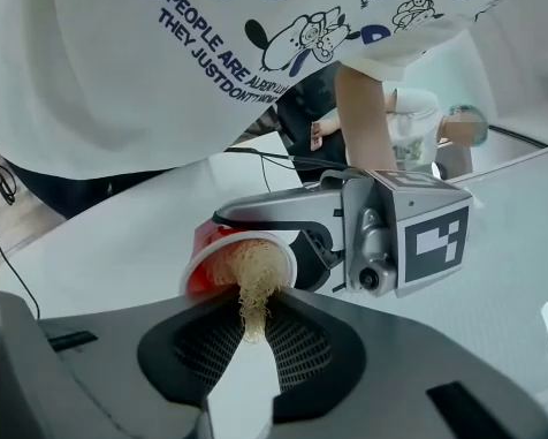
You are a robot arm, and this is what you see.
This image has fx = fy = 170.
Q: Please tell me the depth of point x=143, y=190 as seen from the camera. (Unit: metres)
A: I'd estimate 0.216 m.
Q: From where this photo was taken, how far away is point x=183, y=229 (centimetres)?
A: Close to 26.0 cm.
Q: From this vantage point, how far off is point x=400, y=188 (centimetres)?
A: About 9.9 cm.
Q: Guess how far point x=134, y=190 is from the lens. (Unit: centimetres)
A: 20.6 cm from the camera.
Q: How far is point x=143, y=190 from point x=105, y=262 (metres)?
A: roughly 0.115 m
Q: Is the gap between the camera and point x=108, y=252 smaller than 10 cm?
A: no
